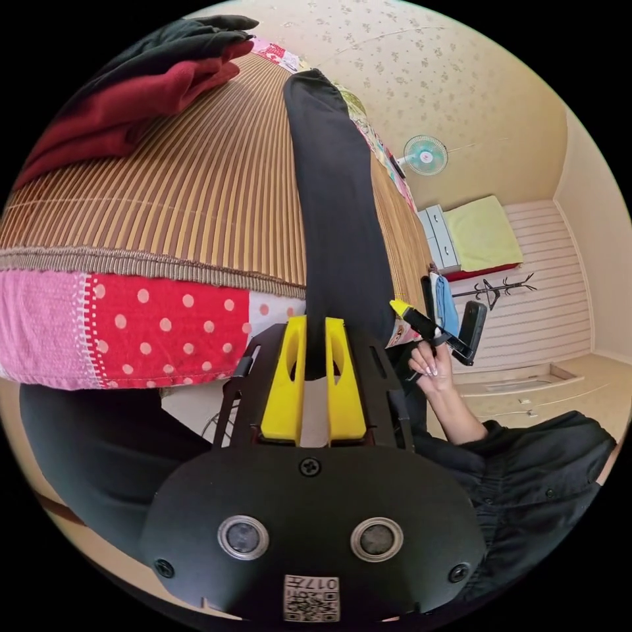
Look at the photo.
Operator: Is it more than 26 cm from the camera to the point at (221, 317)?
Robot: No
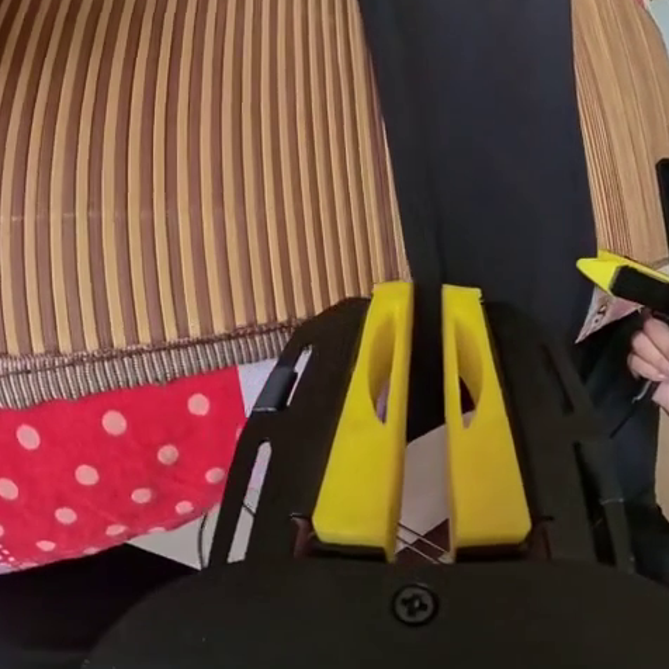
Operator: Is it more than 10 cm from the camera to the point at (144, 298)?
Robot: Yes
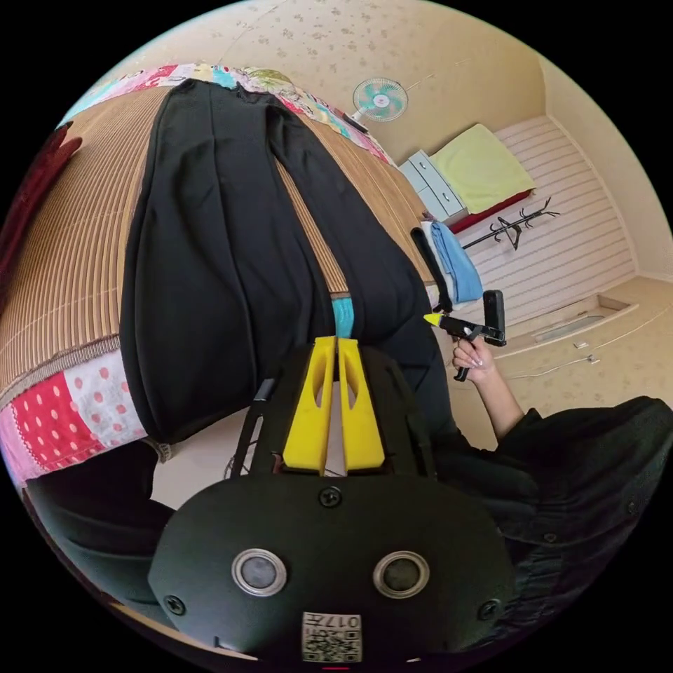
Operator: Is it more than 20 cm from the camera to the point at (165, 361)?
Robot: No
